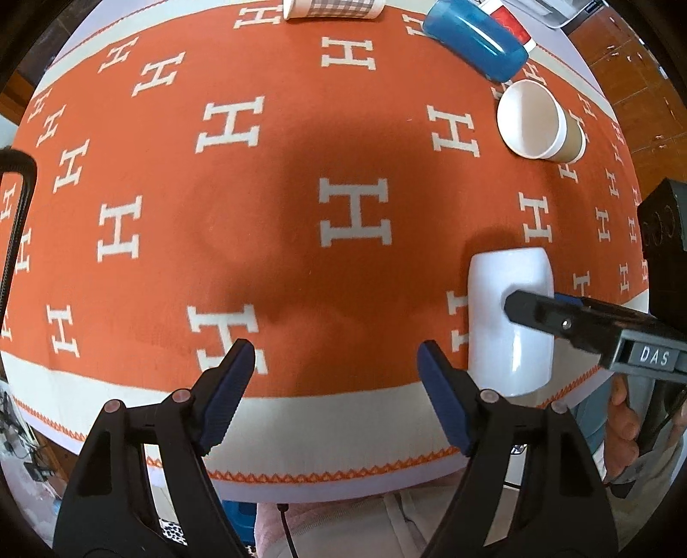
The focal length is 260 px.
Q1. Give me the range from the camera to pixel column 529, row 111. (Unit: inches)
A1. Approximately 6.2in.

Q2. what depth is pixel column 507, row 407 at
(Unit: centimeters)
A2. 6.6cm or so.

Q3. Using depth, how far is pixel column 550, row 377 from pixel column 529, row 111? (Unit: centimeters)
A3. ~22.1cm

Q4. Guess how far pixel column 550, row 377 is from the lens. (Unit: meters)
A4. 0.127m.

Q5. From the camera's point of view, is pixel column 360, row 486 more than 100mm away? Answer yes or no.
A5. Yes

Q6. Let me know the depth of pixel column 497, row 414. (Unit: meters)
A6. Its depth is about 0.064m.

